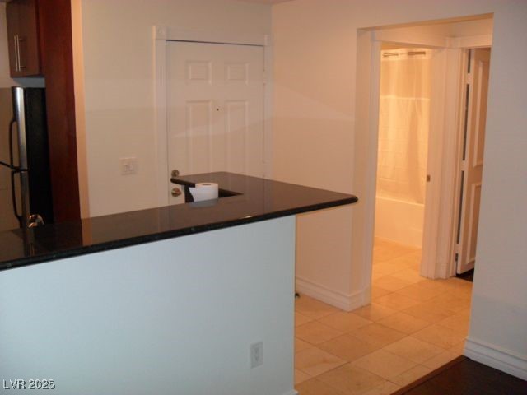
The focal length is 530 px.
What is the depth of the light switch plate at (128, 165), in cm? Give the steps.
Edge pixels: (128, 157), (128, 175)
Physical size ≈ 12.2 cm
Size in pixels = 175 - 157 = 18 px
Distance from the camera = focal length · physical size / size in pixels = 530 · 12.2 / 18 = 359.2 cm
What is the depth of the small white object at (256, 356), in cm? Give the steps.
Edge pixels: (257, 342), (256, 367)
Physical size ≈ 11.9 cm
Size in pixels = √((257 - 256)² + (367 - 342)²) = 25 px
Distance from the camera = focal length · physical size / size in pixels = 530 · 11.9 / 25 = 252.3 cm
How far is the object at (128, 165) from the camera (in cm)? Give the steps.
Edge pixels: (128, 157), (128, 175)
Physical size ≈ 12.2 cm
Size in pixels = 175 - 157 = 18 px
Distance from the camera = focal length · physical size / size in pixels = 530 · 12.2 / 18 = 359.2 cm
